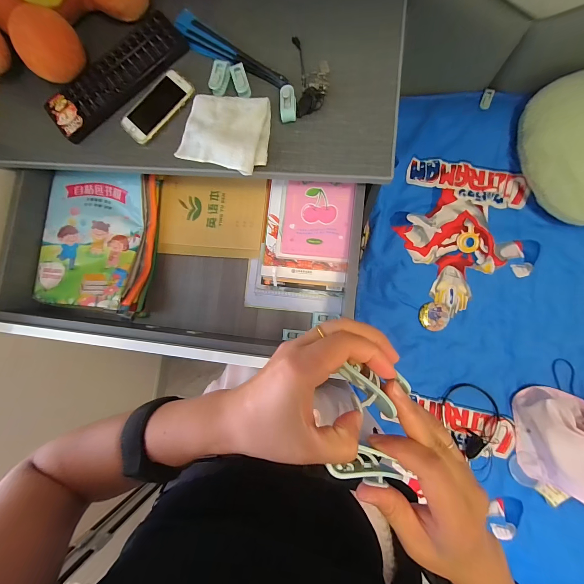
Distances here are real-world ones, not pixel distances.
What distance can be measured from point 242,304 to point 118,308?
0.25 meters

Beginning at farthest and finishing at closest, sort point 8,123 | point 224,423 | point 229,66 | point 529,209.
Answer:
point 529,209 → point 8,123 → point 229,66 → point 224,423

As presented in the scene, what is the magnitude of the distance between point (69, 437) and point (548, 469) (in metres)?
0.88

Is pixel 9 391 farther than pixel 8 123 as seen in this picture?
Yes

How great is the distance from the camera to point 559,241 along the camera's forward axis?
2.276 feet

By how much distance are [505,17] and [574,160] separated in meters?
0.33

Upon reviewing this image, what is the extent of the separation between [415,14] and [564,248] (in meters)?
0.63

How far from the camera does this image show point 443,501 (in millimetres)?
172

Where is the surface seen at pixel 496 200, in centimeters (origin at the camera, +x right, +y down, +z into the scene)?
(51.9, -23.2, 72.6)

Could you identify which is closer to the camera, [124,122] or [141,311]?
[124,122]

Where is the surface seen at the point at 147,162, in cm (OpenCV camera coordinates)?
(-26.2, -23.5, 52.2)

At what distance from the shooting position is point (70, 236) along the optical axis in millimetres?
635

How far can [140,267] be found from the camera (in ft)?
2.07

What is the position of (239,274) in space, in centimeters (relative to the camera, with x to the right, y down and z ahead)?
(-11.8, -3.9, 64.7)

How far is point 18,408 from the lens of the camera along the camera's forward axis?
642 millimetres

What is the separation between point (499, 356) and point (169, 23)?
0.99 meters

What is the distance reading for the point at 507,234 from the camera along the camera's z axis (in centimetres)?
71.3

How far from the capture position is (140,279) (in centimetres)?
61.8

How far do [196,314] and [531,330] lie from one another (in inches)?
31.65

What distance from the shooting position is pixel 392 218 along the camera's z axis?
733mm

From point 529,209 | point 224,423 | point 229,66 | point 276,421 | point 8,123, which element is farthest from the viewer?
point 529,209

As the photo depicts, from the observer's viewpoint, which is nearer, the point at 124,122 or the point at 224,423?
the point at 224,423

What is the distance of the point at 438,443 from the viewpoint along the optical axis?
190mm
